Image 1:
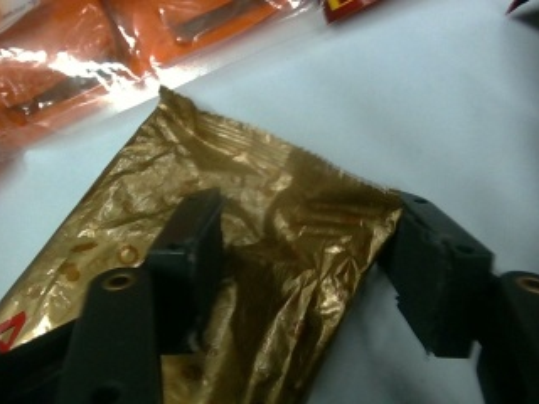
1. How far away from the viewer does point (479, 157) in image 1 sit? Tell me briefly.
Around 11.7 cm.
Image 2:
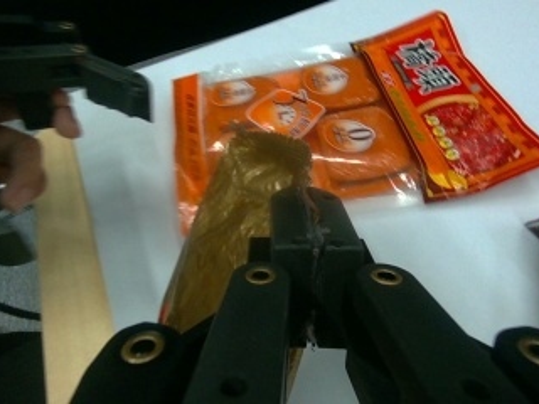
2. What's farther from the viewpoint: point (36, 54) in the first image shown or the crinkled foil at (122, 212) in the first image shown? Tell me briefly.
Probably point (36, 54) in the first image shown.
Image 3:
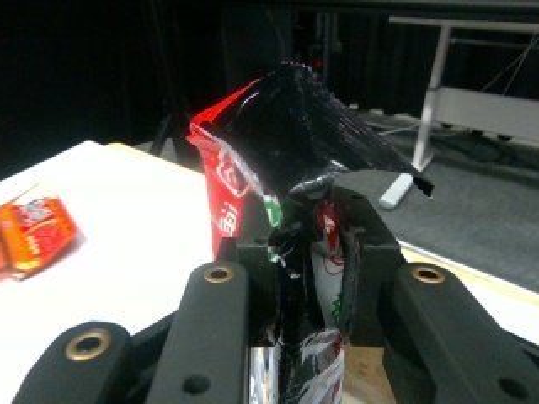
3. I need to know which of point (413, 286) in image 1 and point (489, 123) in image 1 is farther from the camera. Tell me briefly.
Point (489, 123) in image 1 is further away.
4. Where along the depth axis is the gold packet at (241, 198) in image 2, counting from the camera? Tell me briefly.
Somewhere near 14.0 cm.
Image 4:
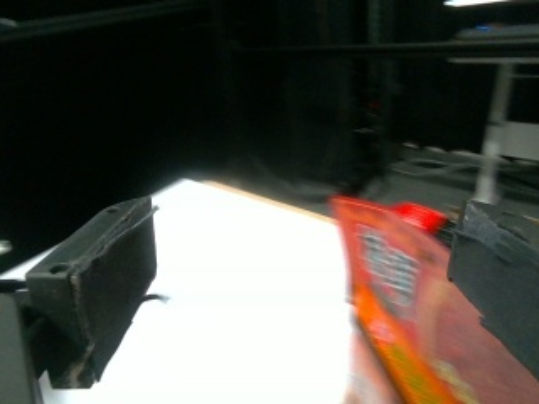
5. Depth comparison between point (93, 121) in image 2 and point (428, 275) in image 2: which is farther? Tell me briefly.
I think point (93, 121) in image 2.
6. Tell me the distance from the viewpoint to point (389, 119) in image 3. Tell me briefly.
213.3 cm.
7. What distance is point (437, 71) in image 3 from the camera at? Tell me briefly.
That's 144.8 cm.
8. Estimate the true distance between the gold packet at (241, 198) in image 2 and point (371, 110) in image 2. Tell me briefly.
roughly 18.4 cm
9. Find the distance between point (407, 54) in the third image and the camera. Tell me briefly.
That's 193.6 cm.
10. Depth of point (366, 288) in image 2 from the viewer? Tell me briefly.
Approximately 6.9 cm.
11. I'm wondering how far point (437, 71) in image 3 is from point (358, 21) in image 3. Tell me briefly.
Roughly 72.8 cm.
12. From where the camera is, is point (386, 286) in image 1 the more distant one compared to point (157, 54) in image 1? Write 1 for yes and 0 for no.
0
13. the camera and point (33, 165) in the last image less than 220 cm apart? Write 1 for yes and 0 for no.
1
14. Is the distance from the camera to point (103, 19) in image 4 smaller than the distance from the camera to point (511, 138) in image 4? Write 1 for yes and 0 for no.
1
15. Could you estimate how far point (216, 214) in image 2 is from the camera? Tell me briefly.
I'd say 14.4 cm.
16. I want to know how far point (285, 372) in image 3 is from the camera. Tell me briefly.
Its depth is about 8.5 cm.
